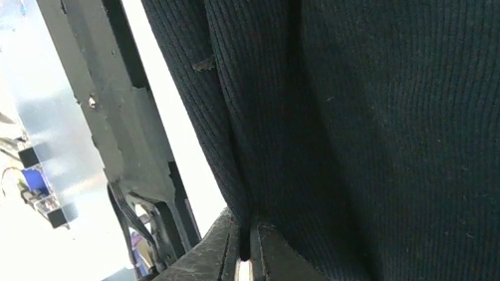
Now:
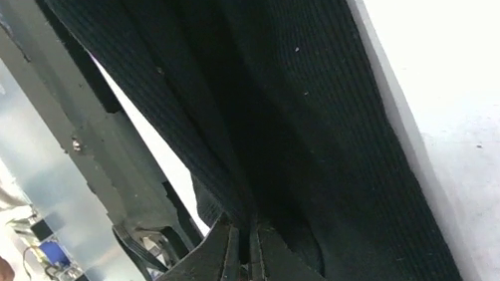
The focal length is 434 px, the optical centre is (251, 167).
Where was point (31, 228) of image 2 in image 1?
[18, 153]
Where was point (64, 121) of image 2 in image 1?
[85, 76]
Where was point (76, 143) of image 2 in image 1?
[92, 101]
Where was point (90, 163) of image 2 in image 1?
[100, 122]
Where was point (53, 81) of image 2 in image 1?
[85, 38]
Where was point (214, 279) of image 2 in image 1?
on the gripper
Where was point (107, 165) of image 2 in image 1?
[117, 129]
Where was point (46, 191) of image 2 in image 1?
[44, 125]
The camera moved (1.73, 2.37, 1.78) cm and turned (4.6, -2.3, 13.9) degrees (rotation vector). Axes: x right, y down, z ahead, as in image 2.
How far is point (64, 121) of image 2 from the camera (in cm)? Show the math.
In image 1: (85, 76)
Lens distortion: small
With the camera's turn undone = (85, 76) rotated by (-4.6, 2.3, -13.9) degrees = (94, 152)
Shift in y = 152 - 121 = 31 px
Pixels from centre = 152 - 167 = -15 px
Depth = (focal length × move down - pixels from centre × move ahead) / shift = (434 × 2.37 - (-15) × 1.78) / 31 = (1028.58 - (-26.7)) / 31 = 1055.28 / 31 = 34.0 cm
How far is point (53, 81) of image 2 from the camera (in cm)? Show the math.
In image 1: (85, 38)
Lens distortion: small
With the camera's turn undone = (85, 38) rotated by (-4.6, 2.3, -13.9) degrees = (86, 116)
Shift in y = 116 - 81 = 35 px
Pixels from centre = 116 - 167 = -51 px
Depth = (focal length × move down - pixels from centre × move ahead) / shift = (434 × 2.37 - (-51) × 1.78) / 35 = (1028.58 - (-90.78)) / 35 = 1119.36 / 35 = 32.0 cm
